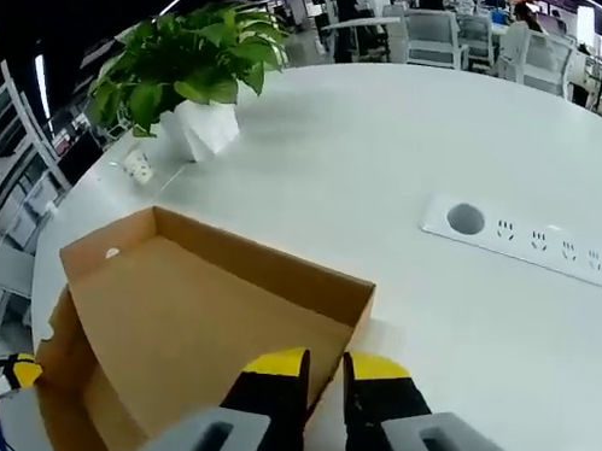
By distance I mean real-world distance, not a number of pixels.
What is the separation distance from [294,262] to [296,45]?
17.839 feet

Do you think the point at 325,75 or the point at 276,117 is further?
the point at 325,75

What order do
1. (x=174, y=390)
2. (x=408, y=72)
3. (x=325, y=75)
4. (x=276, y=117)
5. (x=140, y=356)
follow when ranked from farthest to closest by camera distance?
(x=325, y=75) > (x=408, y=72) > (x=276, y=117) > (x=140, y=356) > (x=174, y=390)

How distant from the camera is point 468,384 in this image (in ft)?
0.421

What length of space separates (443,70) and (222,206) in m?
0.673

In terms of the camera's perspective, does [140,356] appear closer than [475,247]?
Yes

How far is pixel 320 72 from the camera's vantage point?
697mm

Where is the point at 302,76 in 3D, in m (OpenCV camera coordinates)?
(-0.006, -0.475, 0.715)

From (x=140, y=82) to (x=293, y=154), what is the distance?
267mm

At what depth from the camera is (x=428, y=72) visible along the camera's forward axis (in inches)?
20.99

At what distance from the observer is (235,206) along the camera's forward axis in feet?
1.101

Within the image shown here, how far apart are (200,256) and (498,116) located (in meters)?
0.526

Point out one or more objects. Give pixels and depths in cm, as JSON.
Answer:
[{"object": "shoe box", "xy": [182, 331], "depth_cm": 18.1}, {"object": "plant", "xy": [188, 65], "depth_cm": 31.9}, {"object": "socket strip", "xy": [532, 244], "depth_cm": 17.5}]

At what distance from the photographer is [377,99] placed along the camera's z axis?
456 millimetres

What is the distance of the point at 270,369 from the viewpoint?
88 millimetres

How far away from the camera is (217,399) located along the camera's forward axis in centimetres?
13.0

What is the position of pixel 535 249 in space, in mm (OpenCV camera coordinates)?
(228, 22, 171)

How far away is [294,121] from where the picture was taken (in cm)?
46.9
